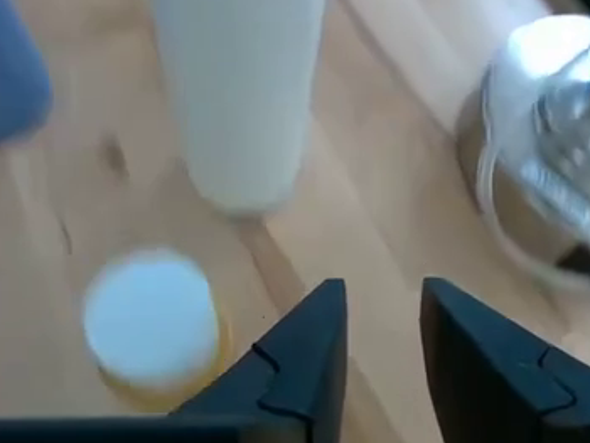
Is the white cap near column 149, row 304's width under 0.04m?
yes
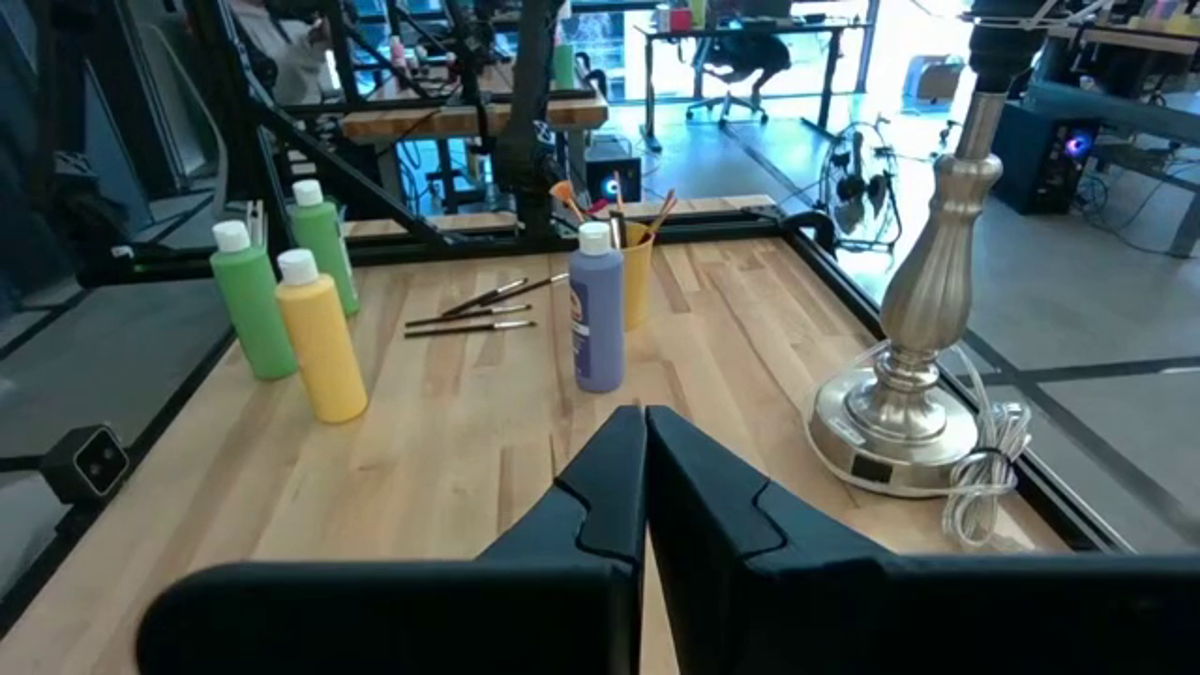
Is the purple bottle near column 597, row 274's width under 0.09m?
yes
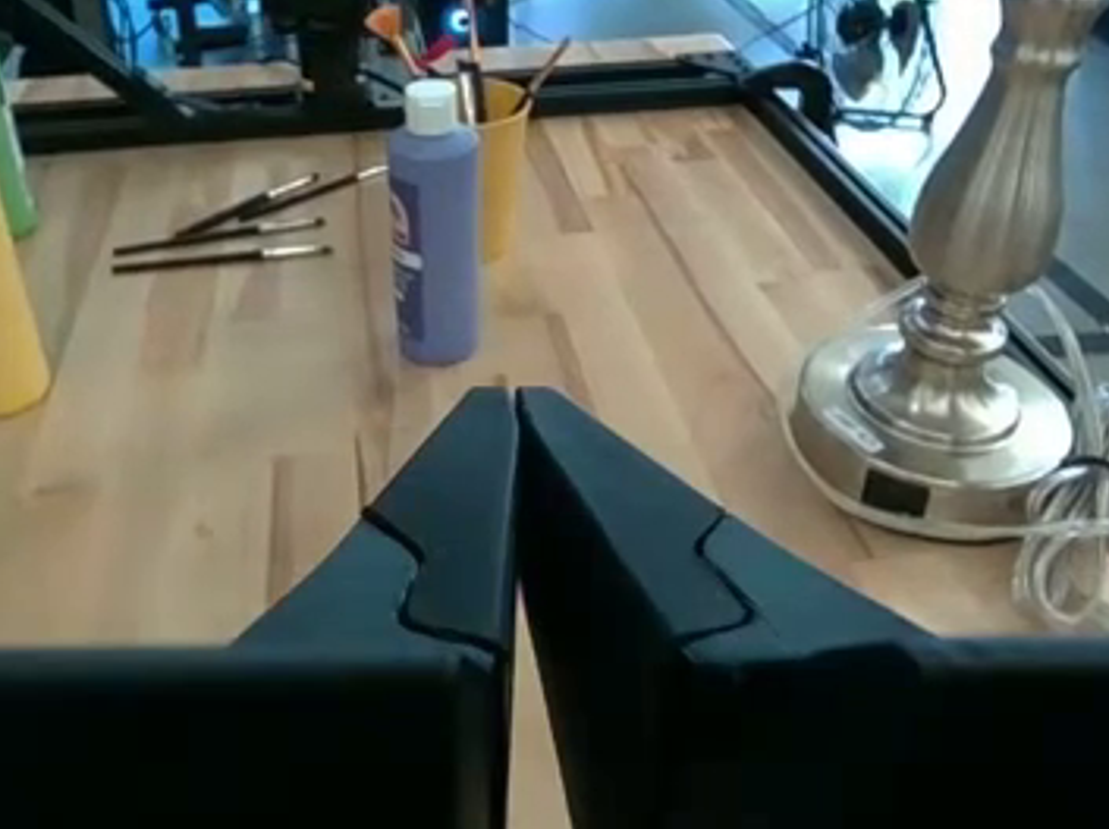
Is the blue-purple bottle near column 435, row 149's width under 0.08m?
yes
